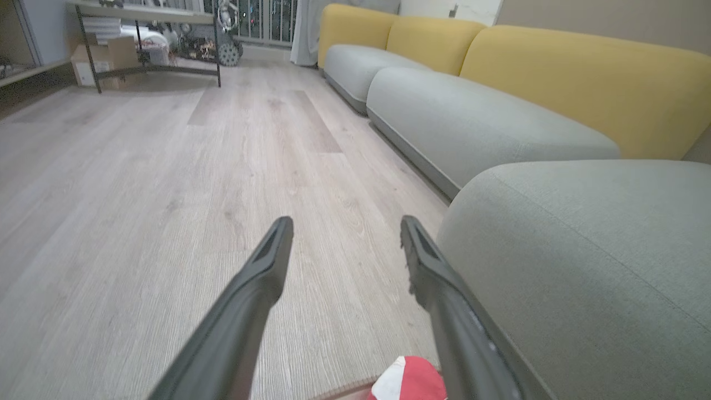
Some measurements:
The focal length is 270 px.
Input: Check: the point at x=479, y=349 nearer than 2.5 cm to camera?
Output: no
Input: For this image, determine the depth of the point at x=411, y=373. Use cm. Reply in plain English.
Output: The camera is 35.1 cm from the point at x=411, y=373.
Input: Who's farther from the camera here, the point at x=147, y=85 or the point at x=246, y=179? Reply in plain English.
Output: The point at x=147, y=85 is the farther one.
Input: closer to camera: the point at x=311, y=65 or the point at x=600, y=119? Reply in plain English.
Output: The point at x=600, y=119 is nearer the lens.
